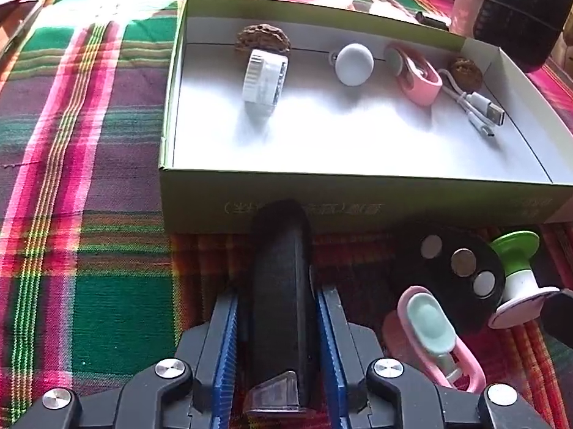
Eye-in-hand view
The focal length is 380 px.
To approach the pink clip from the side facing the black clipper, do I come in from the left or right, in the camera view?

left

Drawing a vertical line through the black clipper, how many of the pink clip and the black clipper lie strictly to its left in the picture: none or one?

none

